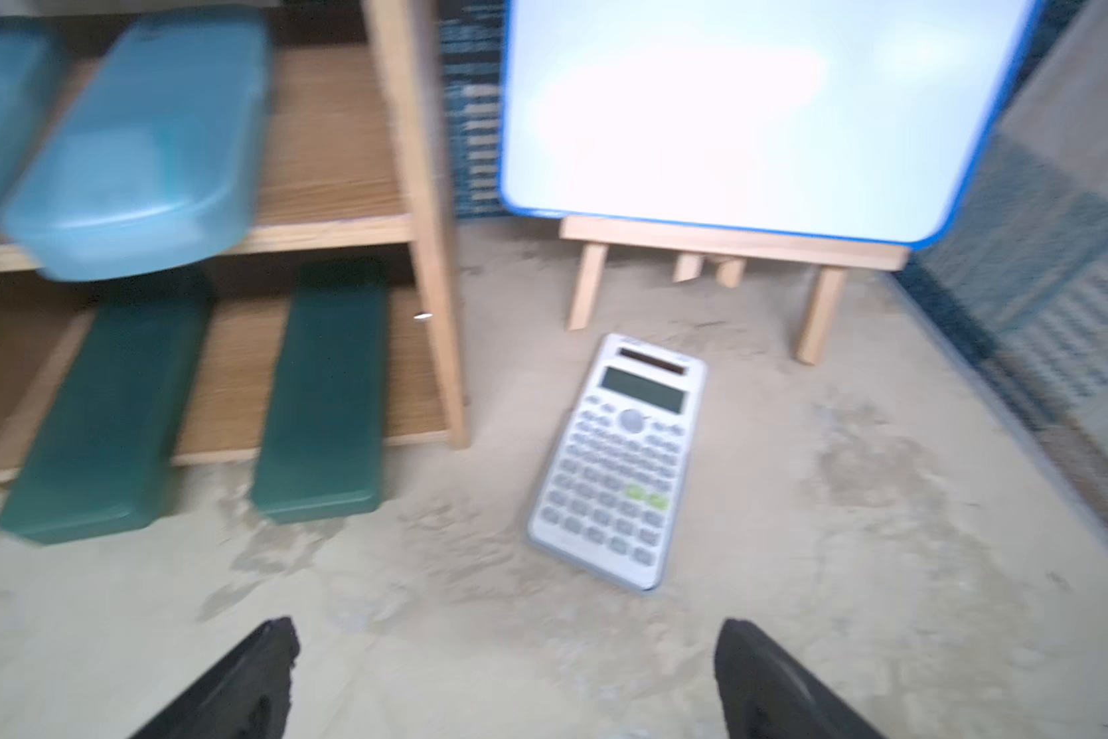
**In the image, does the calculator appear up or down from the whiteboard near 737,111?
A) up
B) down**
B

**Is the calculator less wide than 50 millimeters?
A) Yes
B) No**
B

